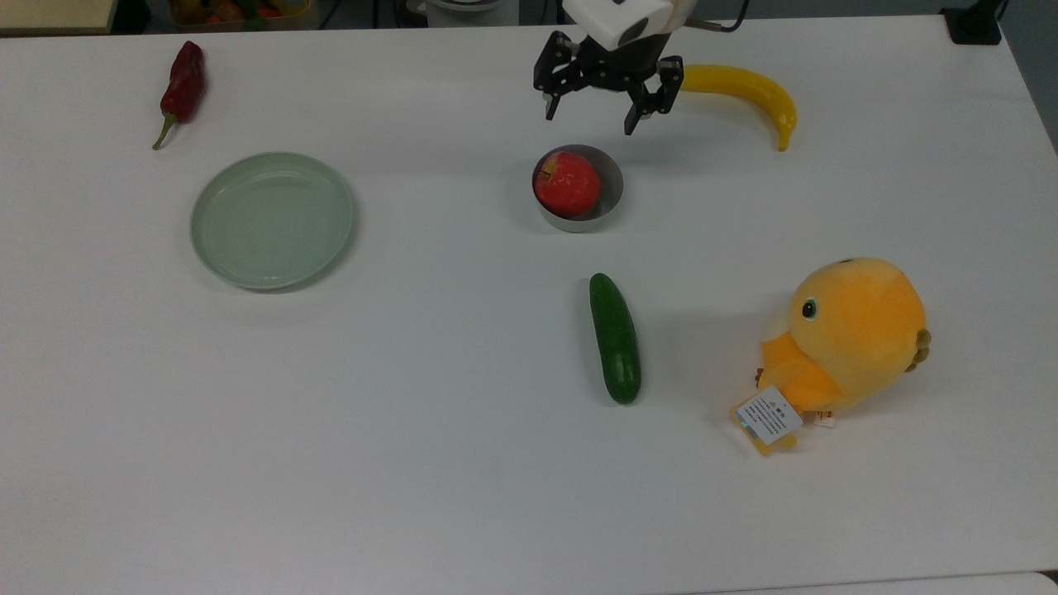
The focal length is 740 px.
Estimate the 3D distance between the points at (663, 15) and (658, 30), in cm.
1.9
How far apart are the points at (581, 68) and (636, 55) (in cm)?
7.1
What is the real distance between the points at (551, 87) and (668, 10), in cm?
17.2
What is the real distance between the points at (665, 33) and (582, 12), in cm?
10.1
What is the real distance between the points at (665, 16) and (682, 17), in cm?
2.7
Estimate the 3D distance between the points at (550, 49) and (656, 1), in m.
0.14
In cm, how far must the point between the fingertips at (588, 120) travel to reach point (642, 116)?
6.1
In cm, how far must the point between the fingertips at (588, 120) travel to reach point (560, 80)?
6.5
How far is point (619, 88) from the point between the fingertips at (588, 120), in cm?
6.8
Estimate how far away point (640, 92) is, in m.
0.77
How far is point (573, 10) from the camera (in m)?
0.64
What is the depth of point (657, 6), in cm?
62.9
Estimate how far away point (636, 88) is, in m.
0.76
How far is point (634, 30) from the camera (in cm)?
63.5
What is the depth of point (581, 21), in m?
0.64
